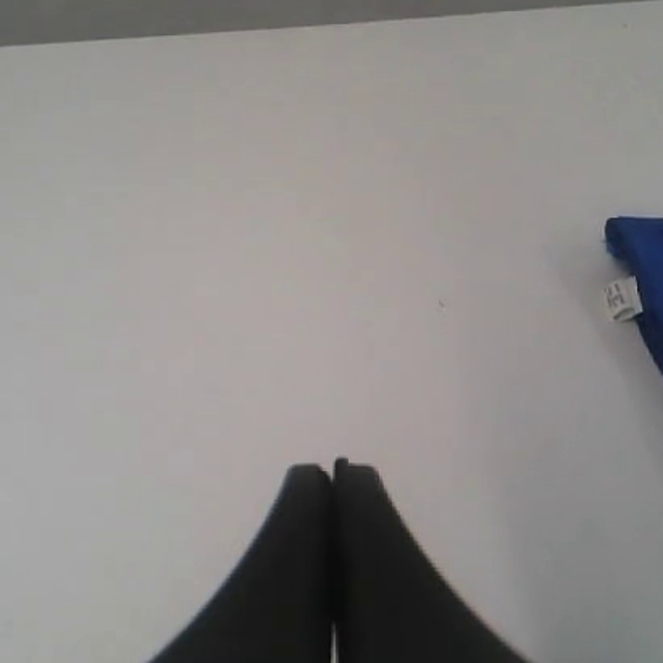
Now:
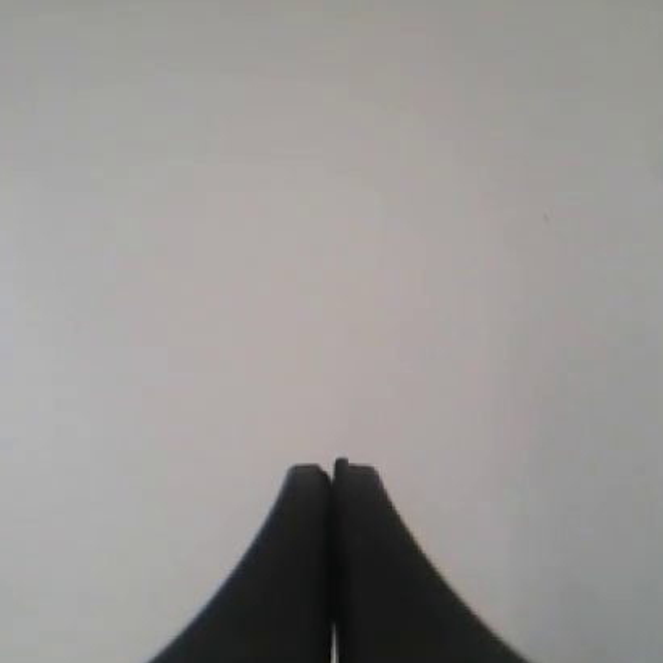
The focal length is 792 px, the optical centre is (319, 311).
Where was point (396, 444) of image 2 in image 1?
hidden
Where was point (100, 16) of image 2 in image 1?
[4, 87]
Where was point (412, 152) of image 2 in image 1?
[318, 234]
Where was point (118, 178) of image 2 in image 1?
[32, 275]
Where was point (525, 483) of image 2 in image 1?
hidden
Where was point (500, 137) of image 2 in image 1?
[401, 215]
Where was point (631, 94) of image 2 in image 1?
[520, 162]
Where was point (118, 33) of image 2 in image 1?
[23, 106]
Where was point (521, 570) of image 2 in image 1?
out of view
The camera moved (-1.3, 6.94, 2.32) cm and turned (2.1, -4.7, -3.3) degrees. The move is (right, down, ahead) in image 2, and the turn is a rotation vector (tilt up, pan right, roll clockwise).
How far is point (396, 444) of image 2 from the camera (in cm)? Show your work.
Match in image 1: hidden, so can't triangulate
Depth by eye: about 34.2 cm
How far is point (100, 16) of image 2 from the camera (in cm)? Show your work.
Match in image 1: (4, 87)
Lens distortion: small
Corrected for the turn = (4, 87) rotated by (-2.1, 4.7, 3.3) degrees = (92, 109)
Parallax in y = 109 - 16 = 93 px
Pixels from centre = 109 - 311 = -202 px
Depth = (focal length * move down - pixels from centre * move ahead) / parallax = (792 * 6.94 - (-202) * 2.32) / 93 = (5496.48 - (-468.64)) / 93 = 5965.12 / 93 = 64.1 cm
